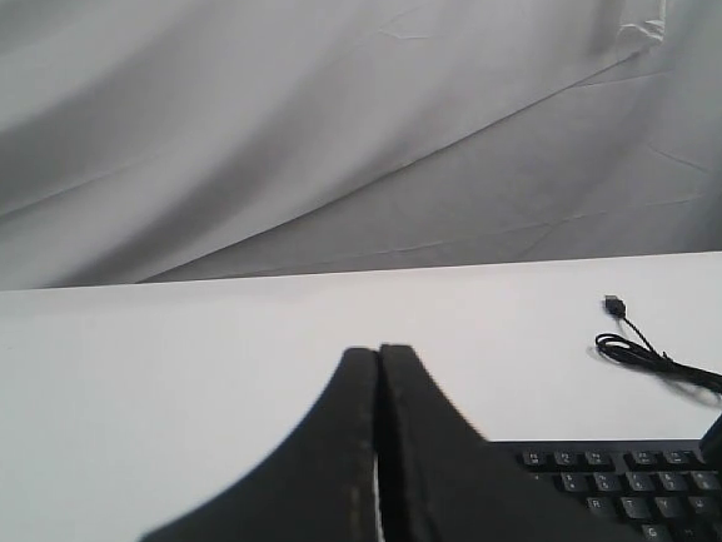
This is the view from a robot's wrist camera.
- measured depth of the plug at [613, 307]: 42 cm
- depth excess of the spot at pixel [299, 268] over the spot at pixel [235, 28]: 16 cm
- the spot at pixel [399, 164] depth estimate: 71 cm
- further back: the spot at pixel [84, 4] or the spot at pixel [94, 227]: The spot at pixel [94, 227]
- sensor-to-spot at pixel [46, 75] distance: 67 cm
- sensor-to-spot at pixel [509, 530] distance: 5 cm
